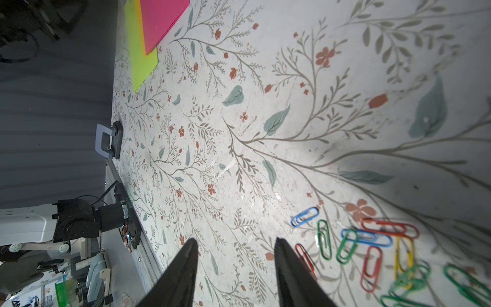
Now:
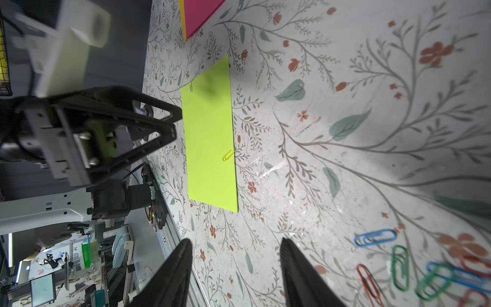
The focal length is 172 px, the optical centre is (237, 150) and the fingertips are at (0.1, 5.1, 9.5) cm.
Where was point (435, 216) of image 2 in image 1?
[341, 188]
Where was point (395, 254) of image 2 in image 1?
[319, 228]
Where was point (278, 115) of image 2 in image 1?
[226, 119]
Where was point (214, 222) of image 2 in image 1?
[182, 231]
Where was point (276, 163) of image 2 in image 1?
[228, 163]
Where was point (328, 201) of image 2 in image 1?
[269, 191]
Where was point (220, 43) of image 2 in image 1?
[176, 58]
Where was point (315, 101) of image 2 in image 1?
[251, 103]
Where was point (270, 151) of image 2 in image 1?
[222, 152]
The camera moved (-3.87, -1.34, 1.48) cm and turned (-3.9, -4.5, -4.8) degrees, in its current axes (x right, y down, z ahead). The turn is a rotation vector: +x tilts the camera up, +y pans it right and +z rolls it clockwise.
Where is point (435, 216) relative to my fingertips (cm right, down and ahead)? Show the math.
Match in image 1: (341, 188)
Lens distortion: small
Without the rotation = (341, 188) rotated by (3.9, 4.5, 4.8) degrees = (355, 187)
Disparity in x = 355 − 435 = -80 px
Pixels from centre = 355 − 237 = 118 px
Depth = (focal length × move right − pixels from centre × move ahead) ÷ disparity = (172 × (-3.87) − 118 × 1.48) ÷ (-80) = (-665.64 − 174.64) ÷ (-80) = -840.28 ÷ (-80) = 10.5 cm
Right of the camera ≈ 12.1 cm
Down from the camera ≈ 3.7 cm
From the fingertips = (right, down, depth) − fingertips = (12.1, 3.7, 10.5) − (0.1, 5.1, 9.5) = (12.0, -1.4, 1.0) cm
Between the fingers? no
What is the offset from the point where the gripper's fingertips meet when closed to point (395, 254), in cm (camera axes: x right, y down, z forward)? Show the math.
Match in image 1: (319, 228)
Lens distortion: small
Without the rotation = (319, 228) rotated by (3.9, 4.5, 4.8) degrees = (327, 224)
Disparity in x = 327 − 395 = -68 px
Pixels from centre = 327 − 237 = 90 px
Depth = (focal length × move right − pixels from centre × move ahead) ÷ disparity = (172 × (-3.87) − 90 × 1.48) ÷ (-68) = (-665.64 − 133.2) ÷ (-68) = -798.84 ÷ (-68) = 11.7 cm
Right of the camera ≈ 10.8 cm
Down from the camera ≈ 6.6 cm
From the fingertips = (right, down, depth) − fingertips = (10.8, 6.6, 11.7) − (0.1, 5.1, 9.5) = (10.7, 1.5, 2.2) cm
Between the fingers? no
